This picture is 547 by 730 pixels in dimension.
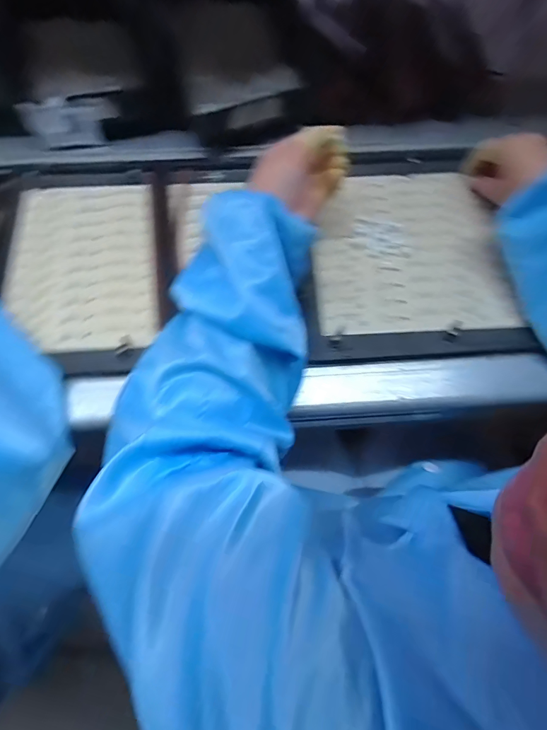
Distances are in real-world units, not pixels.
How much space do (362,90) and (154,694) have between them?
24.37 inches

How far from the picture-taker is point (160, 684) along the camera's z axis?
164 millimetres

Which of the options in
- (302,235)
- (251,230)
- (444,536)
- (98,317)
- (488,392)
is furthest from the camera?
(98,317)

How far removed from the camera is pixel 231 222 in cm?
32.1

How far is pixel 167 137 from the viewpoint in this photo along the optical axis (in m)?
0.478

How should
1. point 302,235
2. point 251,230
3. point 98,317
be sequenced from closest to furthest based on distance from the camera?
1. point 251,230
2. point 302,235
3. point 98,317

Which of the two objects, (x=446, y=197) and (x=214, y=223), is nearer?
(x=214, y=223)

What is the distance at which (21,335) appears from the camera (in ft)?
1.302

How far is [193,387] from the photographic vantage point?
1.020ft

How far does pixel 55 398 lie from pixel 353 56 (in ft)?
1.713

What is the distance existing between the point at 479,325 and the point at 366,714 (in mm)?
377

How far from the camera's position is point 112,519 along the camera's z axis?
23.0 cm

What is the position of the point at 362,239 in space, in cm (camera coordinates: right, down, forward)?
(10.0, -14.2, 44.9)

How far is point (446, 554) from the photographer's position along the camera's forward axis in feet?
0.686

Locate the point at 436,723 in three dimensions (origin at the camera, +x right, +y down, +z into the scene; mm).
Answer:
(52, 114, 126)

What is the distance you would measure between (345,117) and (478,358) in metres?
0.346

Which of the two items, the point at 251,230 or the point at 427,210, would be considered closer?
the point at 251,230

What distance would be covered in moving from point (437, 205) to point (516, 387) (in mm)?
226

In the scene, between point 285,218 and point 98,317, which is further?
point 98,317

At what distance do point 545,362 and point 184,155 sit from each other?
0.463 metres

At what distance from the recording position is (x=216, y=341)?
320 mm

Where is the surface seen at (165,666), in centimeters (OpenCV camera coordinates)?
(-4.5, 12.5, 16.5)

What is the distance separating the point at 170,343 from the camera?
333 mm
